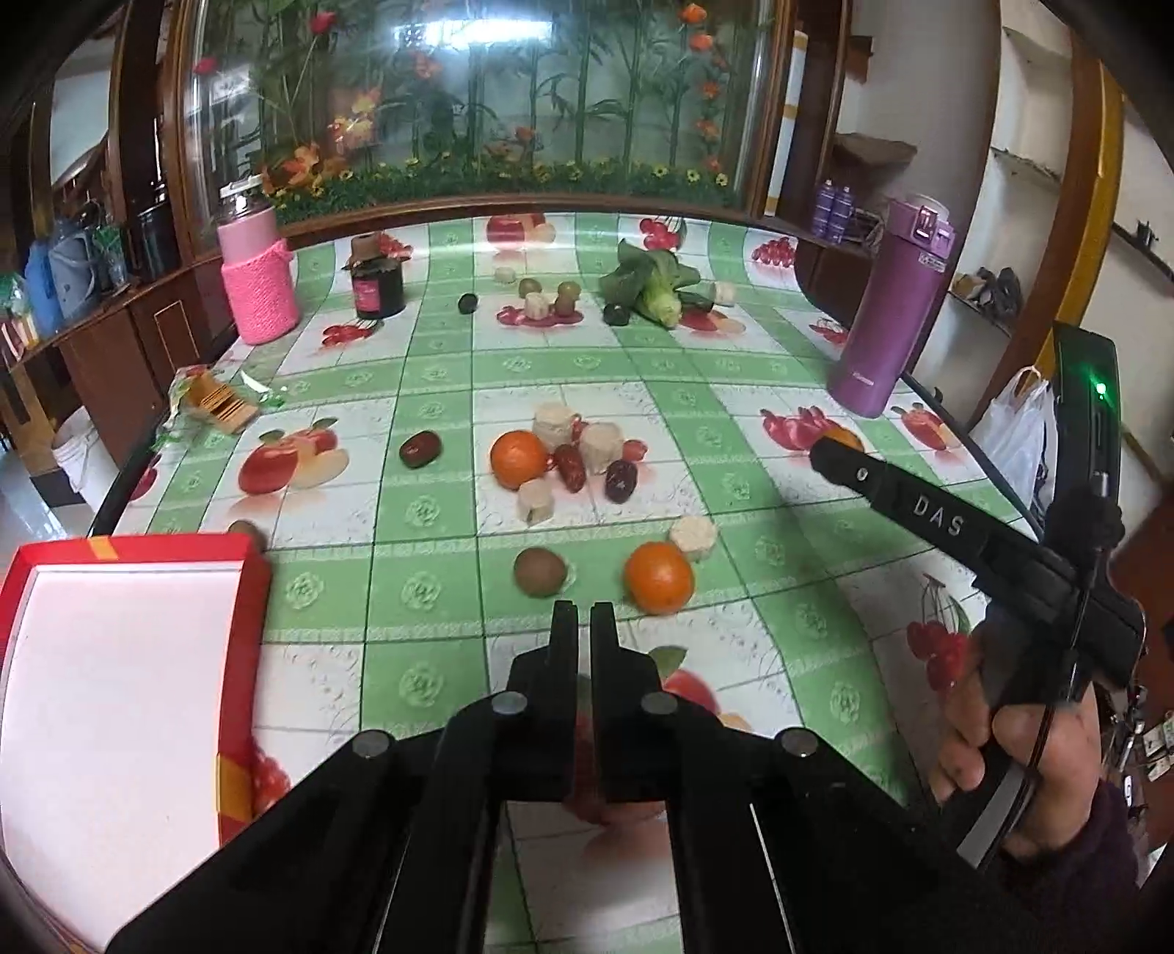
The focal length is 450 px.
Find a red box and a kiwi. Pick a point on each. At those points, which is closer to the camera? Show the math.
Red box: at (246, 558), depth ≈ 17.6 cm
Kiwi: at (540, 571), depth ≈ 20.4 cm
Compare the depths: 17.6 < 20.4
Answer: red box
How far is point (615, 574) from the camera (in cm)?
22.7
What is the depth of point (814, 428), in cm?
34.0
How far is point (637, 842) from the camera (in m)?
0.137
